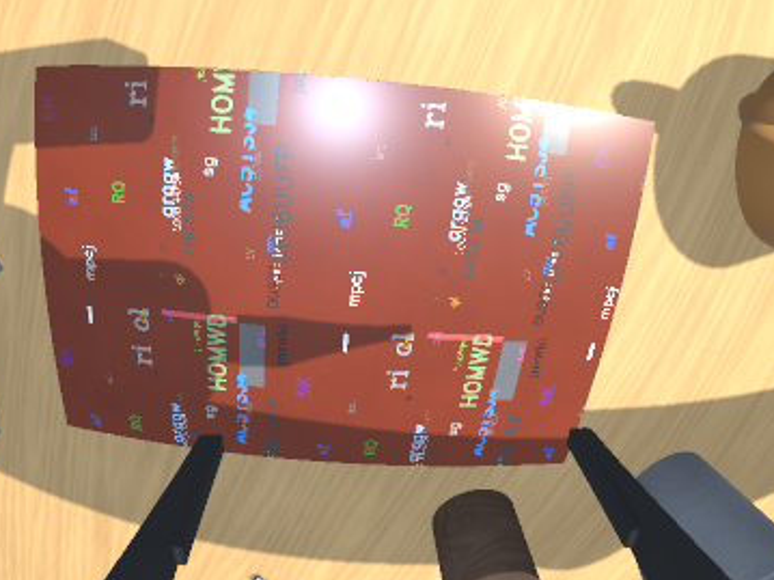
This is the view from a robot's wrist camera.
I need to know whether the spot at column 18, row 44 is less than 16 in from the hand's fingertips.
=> yes
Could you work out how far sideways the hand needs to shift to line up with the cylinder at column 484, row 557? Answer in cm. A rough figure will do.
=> 4 cm right
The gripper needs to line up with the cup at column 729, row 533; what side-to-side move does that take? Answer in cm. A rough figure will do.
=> 14 cm right
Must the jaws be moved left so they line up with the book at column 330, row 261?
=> yes
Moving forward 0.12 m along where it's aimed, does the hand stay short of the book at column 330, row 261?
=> no
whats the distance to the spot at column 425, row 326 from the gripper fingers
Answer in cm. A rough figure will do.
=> about 6 cm
